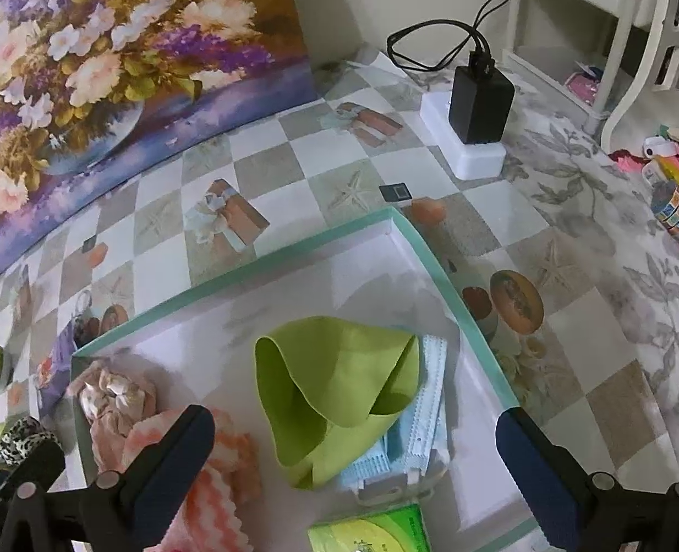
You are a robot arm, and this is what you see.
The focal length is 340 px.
Q1. What's the camera's distance to the spot at pixel (115,298), in cm? Roughly is fine.
A1. 27

Q2. The spot at pixel (352,227) and the spot at pixel (115,298): distance, in cm? Roughly is fine.
A2. 23

Q3. Which of these is closer to the viewer: the spot at pixel (71,430) or the spot at pixel (439,424)?
A3. spot at pixel (439,424)

Q4. If I'm looking through this camera, how far away is the spot at pixel (641,312), in cm? Roughly is fine.
A4. 20

Q5. depth from camera for the spot at pixel (233,75)
Give it in cm. Roughly is fine.
A5. 33

Q6. If I'm looking through this camera, how far away is the spot at pixel (456,327), in cm? Roughly is fine.
A6. 21

Q7. Say how far the spot at pixel (439,424) is from the spot at pixel (456,327). Give it in cm. Roughly is fine.
A7. 7

